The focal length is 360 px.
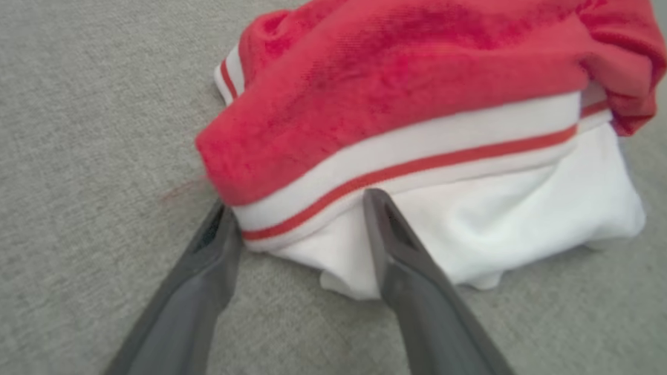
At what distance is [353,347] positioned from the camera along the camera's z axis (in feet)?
0.323

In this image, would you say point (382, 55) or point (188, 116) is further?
point (188, 116)

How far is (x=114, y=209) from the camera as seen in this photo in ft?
0.324

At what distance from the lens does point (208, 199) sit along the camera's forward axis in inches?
4.34

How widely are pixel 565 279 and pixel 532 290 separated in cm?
1.9

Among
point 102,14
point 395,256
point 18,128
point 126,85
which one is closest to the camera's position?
point 395,256

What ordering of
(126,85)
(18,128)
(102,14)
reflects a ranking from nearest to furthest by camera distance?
(18,128)
(126,85)
(102,14)

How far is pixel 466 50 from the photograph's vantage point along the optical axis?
0.102m

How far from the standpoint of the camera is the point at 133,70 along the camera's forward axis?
136 mm

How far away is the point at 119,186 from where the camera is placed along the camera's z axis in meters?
0.104

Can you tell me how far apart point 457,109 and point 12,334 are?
121 millimetres

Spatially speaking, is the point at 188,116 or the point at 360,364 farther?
the point at 188,116

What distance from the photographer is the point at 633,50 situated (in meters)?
0.146

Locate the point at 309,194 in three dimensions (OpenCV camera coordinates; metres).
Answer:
(-0.006, 0.002, 0.097)

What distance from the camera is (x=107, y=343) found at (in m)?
0.080

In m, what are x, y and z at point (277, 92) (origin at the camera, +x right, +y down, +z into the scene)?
(-0.014, -0.024, 0.091)

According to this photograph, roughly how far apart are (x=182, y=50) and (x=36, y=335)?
0.120 meters

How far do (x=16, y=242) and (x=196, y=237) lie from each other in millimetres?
46

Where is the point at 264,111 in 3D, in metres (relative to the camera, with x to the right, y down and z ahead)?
(-0.017, -0.019, 0.089)

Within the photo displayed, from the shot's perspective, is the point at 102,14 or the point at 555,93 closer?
the point at 555,93

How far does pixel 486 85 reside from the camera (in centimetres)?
10.1

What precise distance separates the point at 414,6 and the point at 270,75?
0.141 feet

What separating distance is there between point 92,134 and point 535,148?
0.137 m
